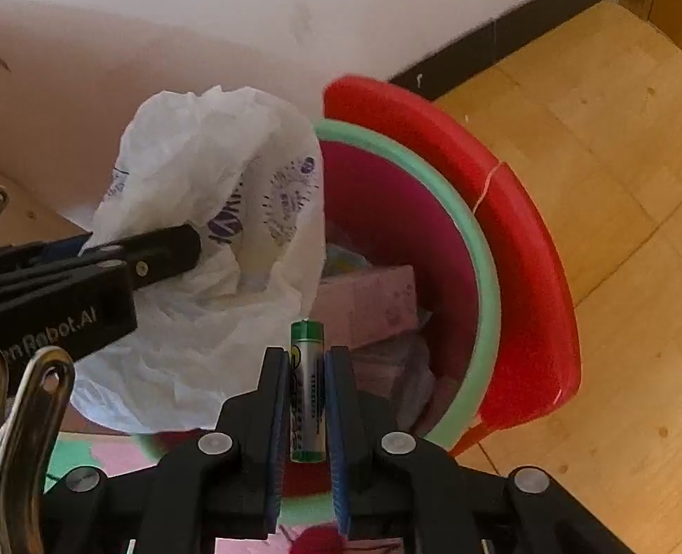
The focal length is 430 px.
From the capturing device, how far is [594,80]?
31.01 inches

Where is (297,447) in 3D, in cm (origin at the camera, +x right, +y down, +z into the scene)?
(-1.1, 4.5, 10.7)

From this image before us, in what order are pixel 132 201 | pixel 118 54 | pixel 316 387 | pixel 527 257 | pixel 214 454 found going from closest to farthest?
pixel 214 454 < pixel 316 387 < pixel 132 201 < pixel 527 257 < pixel 118 54

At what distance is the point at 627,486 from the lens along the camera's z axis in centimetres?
59.3

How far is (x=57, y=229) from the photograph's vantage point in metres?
0.564

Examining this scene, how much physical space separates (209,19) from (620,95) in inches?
33.89

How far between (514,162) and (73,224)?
2.709ft

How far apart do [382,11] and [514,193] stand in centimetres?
52.8

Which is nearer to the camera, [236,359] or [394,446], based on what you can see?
[394,446]

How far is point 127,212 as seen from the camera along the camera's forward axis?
0.143m

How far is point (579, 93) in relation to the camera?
791mm

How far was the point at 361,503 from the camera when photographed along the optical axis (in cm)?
6.8

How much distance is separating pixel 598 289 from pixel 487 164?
610mm

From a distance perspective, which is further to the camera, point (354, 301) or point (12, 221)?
point (12, 221)

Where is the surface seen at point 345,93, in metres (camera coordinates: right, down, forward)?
(0.005, -0.139, 0.308)

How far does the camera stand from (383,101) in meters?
0.281

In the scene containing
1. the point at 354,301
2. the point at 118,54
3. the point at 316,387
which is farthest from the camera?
the point at 118,54

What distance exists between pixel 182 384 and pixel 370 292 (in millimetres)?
191

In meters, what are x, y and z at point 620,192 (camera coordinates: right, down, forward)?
(0.562, -0.157, 0.723)

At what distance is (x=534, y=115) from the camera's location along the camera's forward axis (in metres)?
0.803

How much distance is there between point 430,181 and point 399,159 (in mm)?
23

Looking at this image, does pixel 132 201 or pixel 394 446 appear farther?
pixel 132 201

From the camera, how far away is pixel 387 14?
1.996ft
